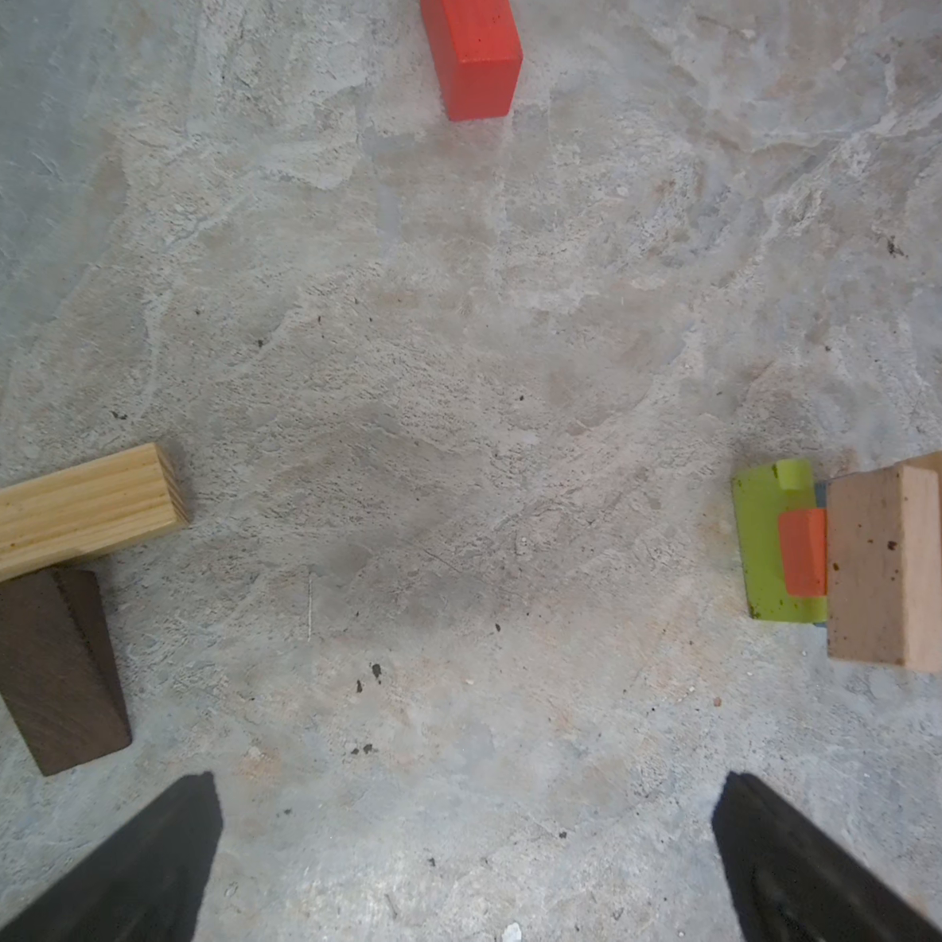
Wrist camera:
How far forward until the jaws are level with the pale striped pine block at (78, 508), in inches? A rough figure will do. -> 4in
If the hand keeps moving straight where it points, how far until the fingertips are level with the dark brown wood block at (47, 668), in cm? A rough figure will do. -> 7cm
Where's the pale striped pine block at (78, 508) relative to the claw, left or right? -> Left
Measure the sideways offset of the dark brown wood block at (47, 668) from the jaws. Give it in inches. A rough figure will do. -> Left: 5in
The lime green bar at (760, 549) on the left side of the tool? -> Nope
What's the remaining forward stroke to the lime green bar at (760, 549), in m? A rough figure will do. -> 0.13m
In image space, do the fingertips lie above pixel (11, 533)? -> Nope
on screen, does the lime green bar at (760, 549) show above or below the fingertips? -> Above
